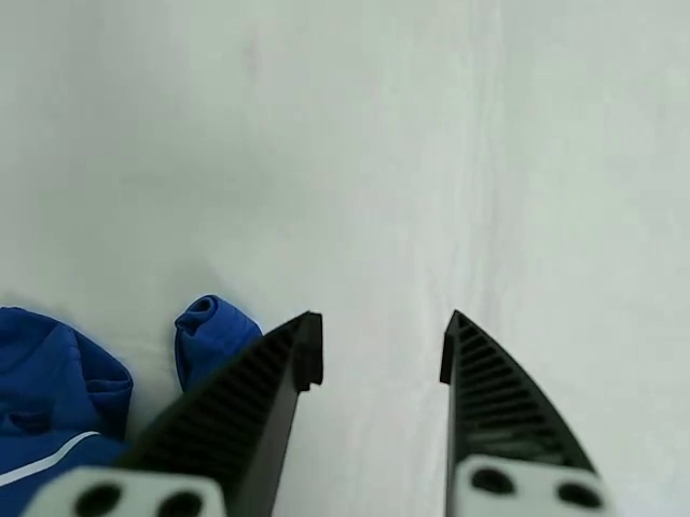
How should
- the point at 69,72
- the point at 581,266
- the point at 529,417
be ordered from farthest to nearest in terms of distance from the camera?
1. the point at 69,72
2. the point at 581,266
3. the point at 529,417

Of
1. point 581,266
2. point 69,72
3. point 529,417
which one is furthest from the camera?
point 69,72

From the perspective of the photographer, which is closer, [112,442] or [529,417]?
[529,417]

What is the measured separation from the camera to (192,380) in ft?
0.744

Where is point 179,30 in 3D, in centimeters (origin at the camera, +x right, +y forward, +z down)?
(-8.1, 24.0, -11.3)

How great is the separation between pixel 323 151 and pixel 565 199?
110mm

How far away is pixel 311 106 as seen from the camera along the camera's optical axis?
0.231 metres

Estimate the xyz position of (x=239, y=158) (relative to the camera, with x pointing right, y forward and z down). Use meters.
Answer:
(-0.051, 0.237, -0.050)

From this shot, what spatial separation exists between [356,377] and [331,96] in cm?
13.3

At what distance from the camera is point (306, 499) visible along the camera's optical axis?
0.238 m

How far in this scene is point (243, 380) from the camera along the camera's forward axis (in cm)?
10.2

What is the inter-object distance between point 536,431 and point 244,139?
0.193m

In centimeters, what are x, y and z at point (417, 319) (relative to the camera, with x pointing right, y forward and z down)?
(3.4, 22.6, 2.7)

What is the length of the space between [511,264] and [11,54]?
10.88 inches

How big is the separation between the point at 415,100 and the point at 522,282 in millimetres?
95

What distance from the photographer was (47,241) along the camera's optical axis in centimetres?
25.6

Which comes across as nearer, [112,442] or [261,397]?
[261,397]

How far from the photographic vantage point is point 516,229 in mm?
217

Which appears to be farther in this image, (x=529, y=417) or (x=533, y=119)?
(x=533, y=119)

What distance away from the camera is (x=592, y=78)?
0.210 meters

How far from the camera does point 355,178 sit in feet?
0.749

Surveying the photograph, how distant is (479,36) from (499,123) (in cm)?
4.0

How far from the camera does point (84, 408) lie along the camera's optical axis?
0.745 ft
